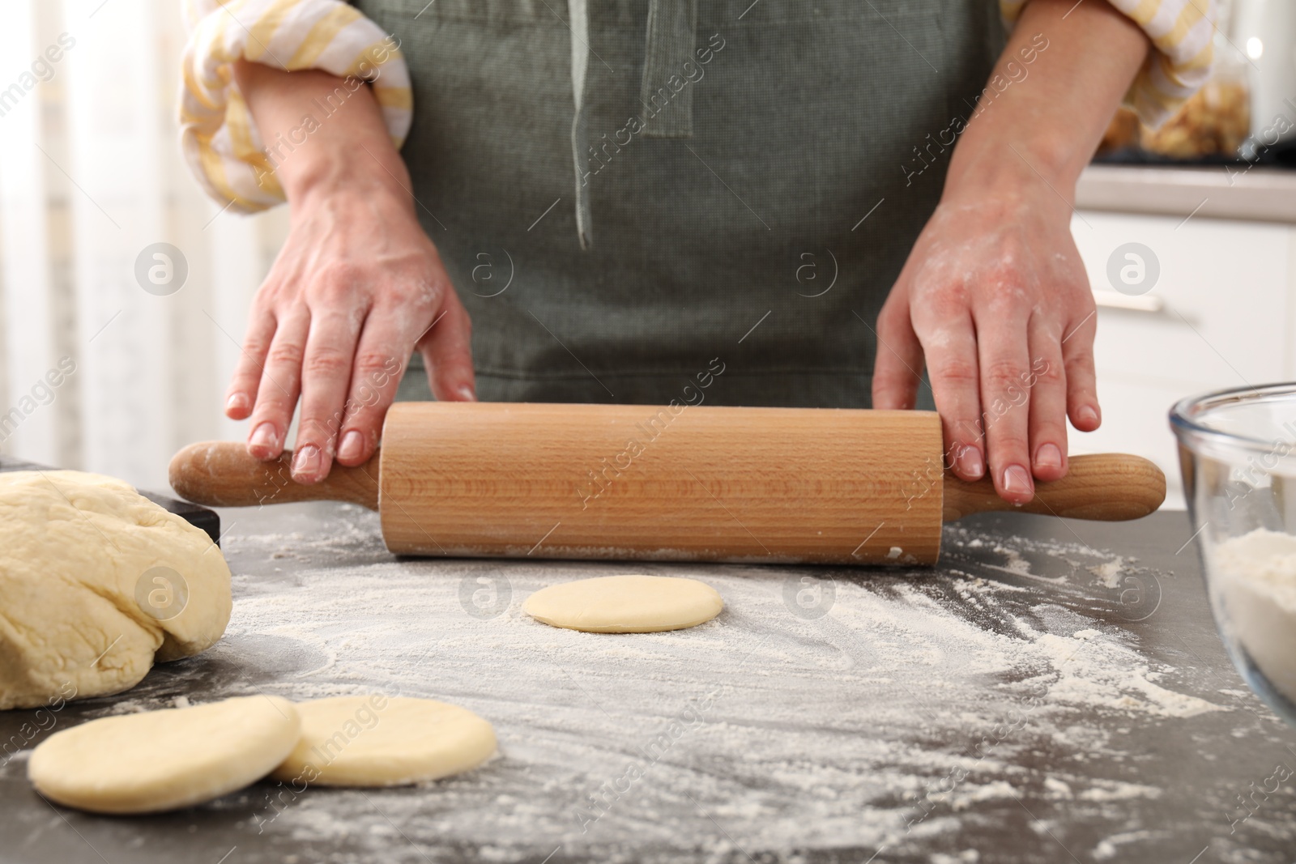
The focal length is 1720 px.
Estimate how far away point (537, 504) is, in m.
0.74
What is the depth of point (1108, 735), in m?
0.58
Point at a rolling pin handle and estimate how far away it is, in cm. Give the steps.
Location: (1072, 492)
Edges: (945, 500), (1163, 485)
Apparent size = √((1163 - 945)² + (500 - 485)²) = 219 px
Actual size ≈ 9.5 cm
Depth = focal length × actual size / apparent size = 1720 × 9.5 / 219 = 74.6 cm
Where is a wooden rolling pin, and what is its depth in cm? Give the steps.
Location: (661, 481)
Edges: (172, 473), (1159, 488)
Apparent size = √((1159 - 172)² + (488 - 473)²) = 987 px
Actual size ≈ 42.9 cm
Depth = focal length × actual size / apparent size = 1720 × 42.9 / 987 = 74.8 cm
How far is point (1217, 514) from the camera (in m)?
0.56
